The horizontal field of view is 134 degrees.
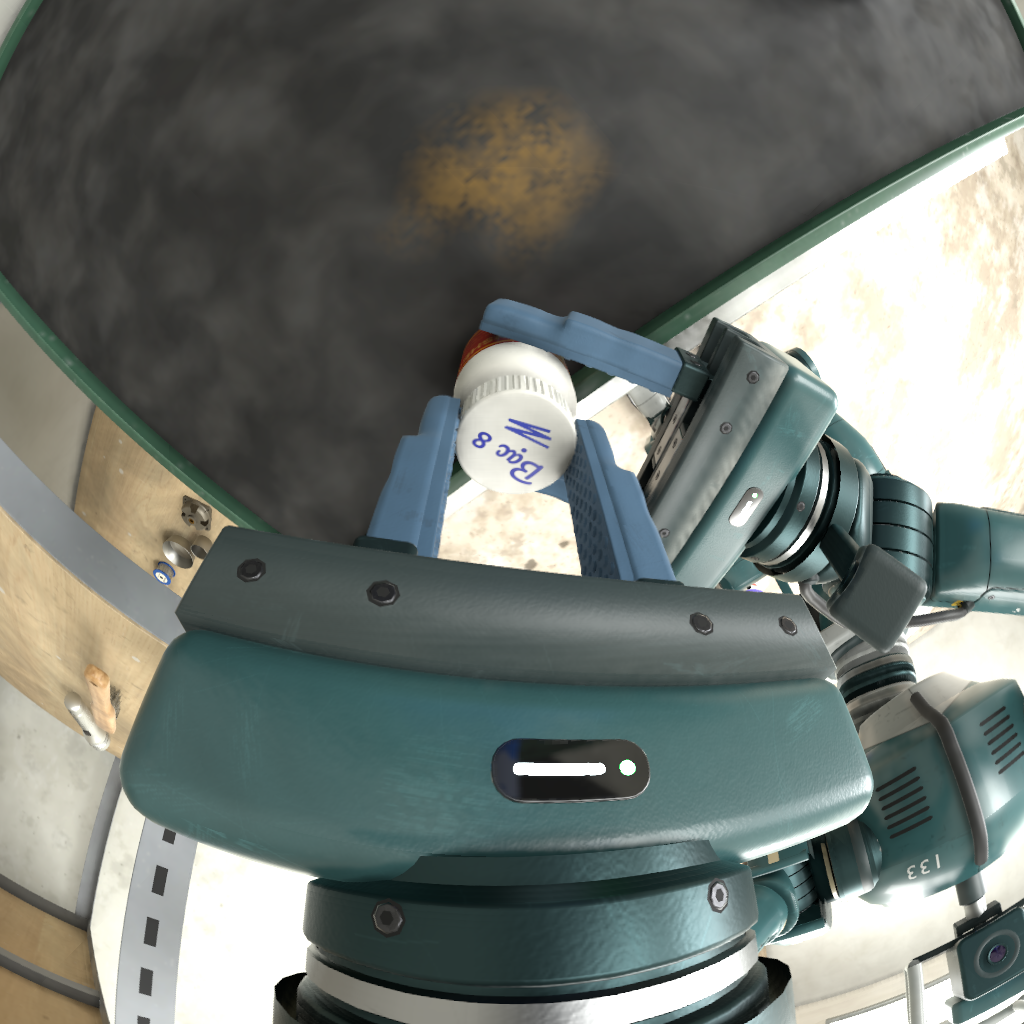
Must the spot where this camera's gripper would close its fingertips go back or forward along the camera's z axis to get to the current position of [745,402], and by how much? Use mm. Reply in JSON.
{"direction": "back", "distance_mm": 19}

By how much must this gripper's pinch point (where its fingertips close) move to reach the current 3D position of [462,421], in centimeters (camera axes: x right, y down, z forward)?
(-1.6, 0.0, -1.8)

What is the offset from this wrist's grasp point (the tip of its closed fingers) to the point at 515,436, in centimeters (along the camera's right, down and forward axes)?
(0.1, 0.4, -1.4)

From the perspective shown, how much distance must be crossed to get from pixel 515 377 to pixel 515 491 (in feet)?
0.127

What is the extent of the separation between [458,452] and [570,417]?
3.7 cm

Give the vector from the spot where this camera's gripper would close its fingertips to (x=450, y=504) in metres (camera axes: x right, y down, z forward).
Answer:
(-0.042, 0.023, 0.140)

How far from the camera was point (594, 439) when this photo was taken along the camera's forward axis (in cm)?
13.5

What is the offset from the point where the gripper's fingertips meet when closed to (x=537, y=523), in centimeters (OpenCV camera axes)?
(8.9, 6.8, 138.2)

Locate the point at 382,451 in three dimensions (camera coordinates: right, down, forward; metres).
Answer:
(-0.069, -0.032, 0.226)

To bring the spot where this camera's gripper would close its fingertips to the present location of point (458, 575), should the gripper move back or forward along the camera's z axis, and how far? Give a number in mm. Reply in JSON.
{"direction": "back", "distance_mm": 85}

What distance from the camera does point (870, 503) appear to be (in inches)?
6.00

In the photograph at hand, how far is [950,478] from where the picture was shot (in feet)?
4.651

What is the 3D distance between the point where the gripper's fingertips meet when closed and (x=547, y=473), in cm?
1.9

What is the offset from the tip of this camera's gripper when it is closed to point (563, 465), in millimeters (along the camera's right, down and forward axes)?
(16, 12, -7)

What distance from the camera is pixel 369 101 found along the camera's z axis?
0.116 m

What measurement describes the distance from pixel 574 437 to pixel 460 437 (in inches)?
1.42

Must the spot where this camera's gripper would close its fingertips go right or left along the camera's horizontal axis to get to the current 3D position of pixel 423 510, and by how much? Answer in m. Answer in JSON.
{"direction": "left", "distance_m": 0.020}

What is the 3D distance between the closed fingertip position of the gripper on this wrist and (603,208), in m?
0.107

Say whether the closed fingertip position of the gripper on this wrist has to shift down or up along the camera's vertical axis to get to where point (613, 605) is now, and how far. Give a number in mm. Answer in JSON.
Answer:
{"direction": "down", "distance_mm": 42}

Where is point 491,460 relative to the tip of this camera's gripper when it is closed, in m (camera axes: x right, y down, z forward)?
(-0.007, 0.011, -0.009)
